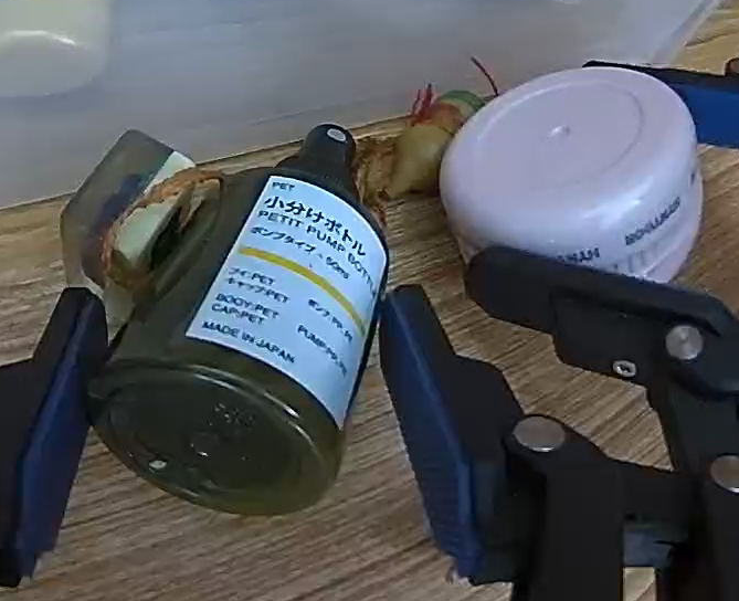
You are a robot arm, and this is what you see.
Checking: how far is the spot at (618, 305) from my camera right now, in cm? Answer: The camera is 12.2 cm from the spot at (618, 305).
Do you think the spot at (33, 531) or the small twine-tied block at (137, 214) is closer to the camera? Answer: That's the spot at (33, 531).
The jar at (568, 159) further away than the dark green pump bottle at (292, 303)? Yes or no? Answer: Yes
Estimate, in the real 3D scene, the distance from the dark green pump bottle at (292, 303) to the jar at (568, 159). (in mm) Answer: I get 70 mm.
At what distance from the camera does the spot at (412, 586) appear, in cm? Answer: 13.9 cm or so.
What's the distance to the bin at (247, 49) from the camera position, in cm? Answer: Looks like 12.4 cm.
